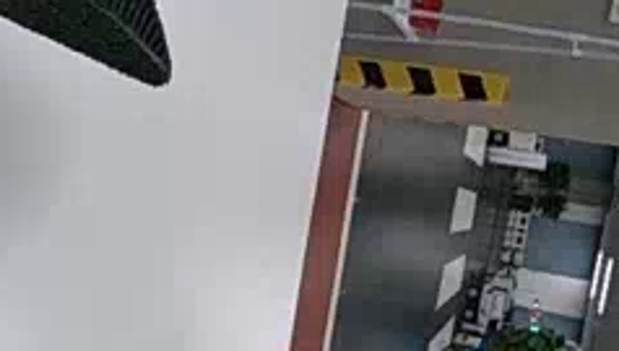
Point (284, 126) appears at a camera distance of 43.7cm.
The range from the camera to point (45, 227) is 25.6cm.
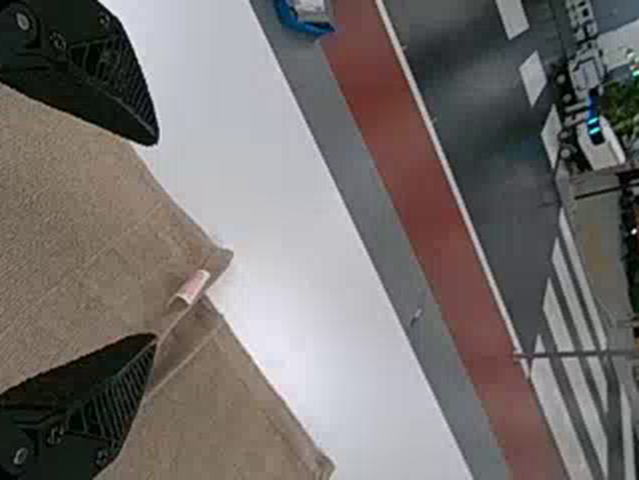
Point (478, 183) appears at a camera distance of 338.7cm.
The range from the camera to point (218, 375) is 32.2cm.
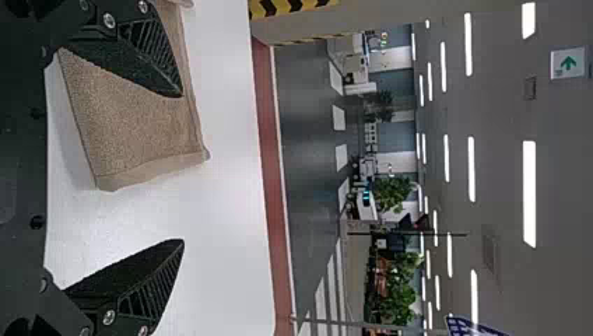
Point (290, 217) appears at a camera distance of 356.5cm.
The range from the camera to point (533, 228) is 350.4cm.
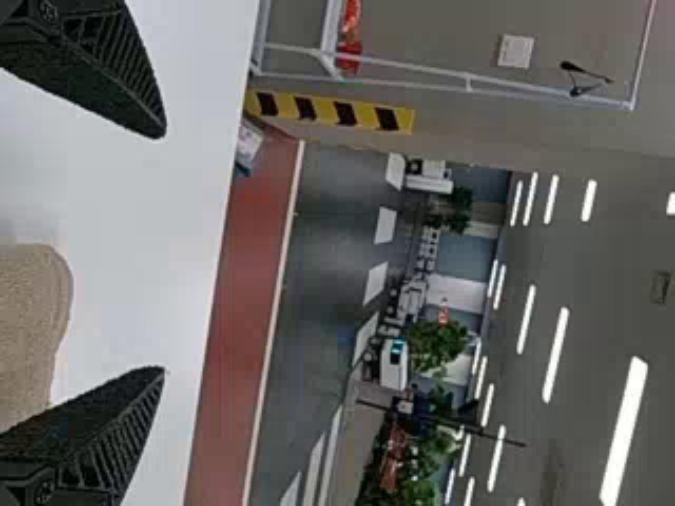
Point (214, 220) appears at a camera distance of 47.3cm.
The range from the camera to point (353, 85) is 197.2cm.
